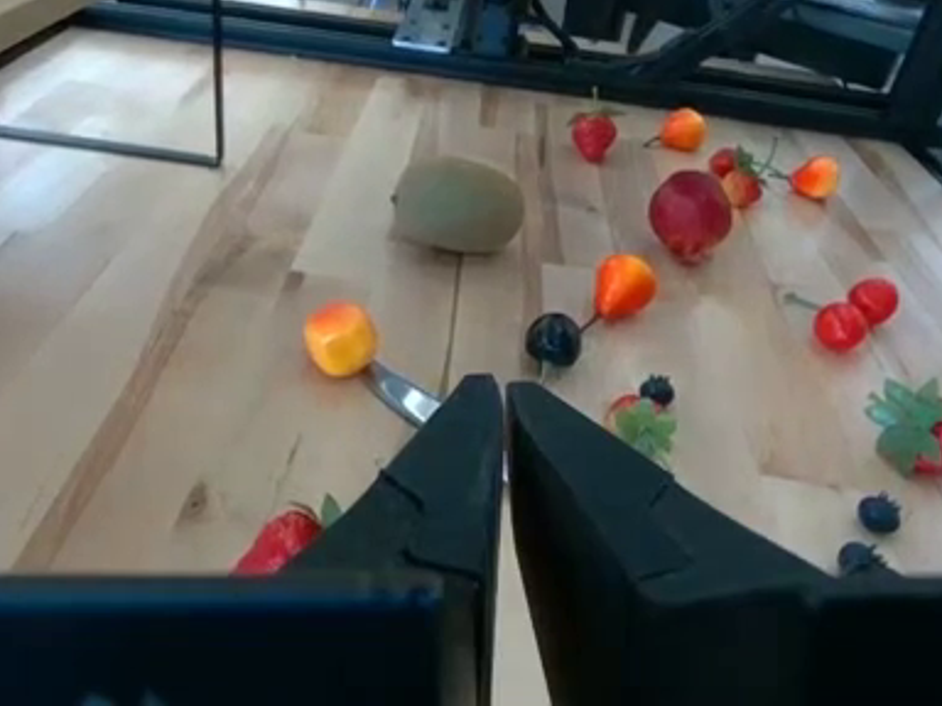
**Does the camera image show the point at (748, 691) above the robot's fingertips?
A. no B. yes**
A.

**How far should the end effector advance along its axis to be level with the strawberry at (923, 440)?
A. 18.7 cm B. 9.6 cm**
A.

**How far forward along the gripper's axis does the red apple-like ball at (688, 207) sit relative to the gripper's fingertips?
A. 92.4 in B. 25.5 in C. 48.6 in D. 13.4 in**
D.

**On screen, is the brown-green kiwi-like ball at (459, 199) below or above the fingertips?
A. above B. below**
A.

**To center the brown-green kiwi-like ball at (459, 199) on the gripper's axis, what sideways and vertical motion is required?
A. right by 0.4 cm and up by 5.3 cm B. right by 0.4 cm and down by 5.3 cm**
B.

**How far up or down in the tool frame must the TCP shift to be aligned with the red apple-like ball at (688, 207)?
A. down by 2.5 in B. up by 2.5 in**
A.

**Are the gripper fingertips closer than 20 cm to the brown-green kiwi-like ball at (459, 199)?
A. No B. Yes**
A.

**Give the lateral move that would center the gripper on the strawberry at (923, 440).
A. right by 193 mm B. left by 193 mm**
A.

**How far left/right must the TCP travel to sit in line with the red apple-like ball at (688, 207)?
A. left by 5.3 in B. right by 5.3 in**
B.

